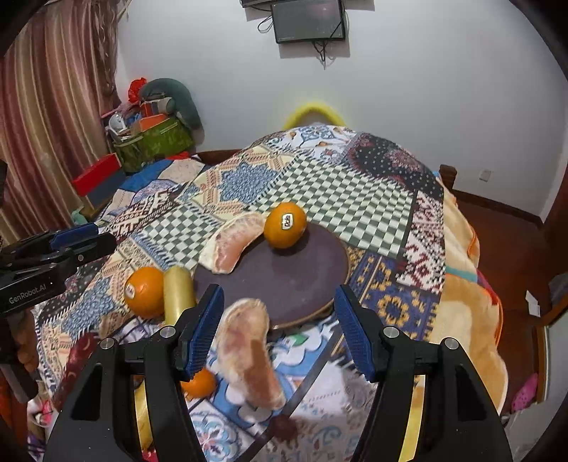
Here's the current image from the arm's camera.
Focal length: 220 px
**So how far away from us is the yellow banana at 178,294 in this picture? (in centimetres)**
20.9

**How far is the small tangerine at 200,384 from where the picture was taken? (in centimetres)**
15.2

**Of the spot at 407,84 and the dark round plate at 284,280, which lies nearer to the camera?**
dark round plate at 284,280

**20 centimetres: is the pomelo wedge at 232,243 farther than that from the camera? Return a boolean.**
true

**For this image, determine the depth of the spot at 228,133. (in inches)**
58.6

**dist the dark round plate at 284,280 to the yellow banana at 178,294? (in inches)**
4.8

